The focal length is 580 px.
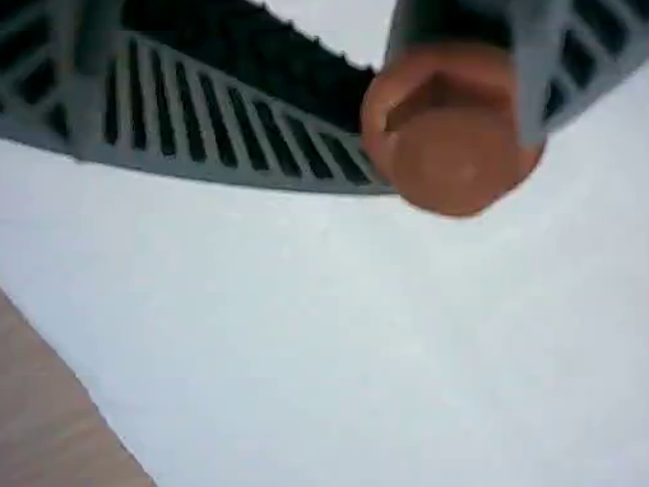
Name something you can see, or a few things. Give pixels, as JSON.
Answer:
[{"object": "copper-coloured hex-headed metal bolt", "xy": [453, 140]}]

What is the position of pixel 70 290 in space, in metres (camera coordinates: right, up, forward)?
(-0.109, -0.020, 0.247)

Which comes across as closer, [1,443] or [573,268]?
[1,443]

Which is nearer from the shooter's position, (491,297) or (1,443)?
(1,443)

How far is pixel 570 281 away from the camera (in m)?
0.313

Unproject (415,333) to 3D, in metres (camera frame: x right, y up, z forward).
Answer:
(0.045, -0.045, 0.290)

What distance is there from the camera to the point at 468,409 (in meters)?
0.286

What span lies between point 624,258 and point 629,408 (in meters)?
0.080

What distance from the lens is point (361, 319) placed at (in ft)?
0.933

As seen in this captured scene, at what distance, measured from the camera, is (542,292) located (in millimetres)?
315

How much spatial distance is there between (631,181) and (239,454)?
22.9cm

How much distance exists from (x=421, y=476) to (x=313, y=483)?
0.052 meters

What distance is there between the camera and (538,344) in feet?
1.014

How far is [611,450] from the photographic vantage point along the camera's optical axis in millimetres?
303

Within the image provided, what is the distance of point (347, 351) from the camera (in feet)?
0.905

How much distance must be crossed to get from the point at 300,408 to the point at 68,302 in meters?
0.111

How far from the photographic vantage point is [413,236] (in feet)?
1.019
